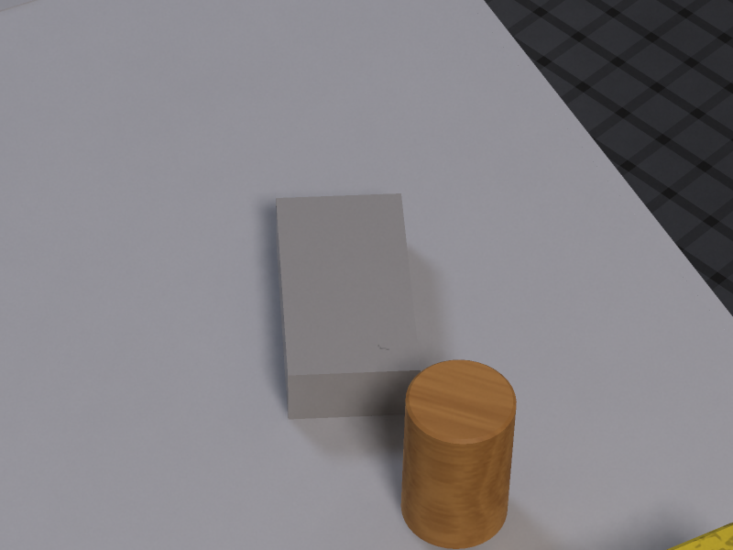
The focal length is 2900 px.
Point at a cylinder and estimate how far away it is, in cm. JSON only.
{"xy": [457, 453], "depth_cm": 61.8}
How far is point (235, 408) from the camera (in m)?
0.670
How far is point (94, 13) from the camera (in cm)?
76.3
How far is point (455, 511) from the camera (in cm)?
63.3
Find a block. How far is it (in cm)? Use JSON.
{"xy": [345, 305], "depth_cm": 67.2}
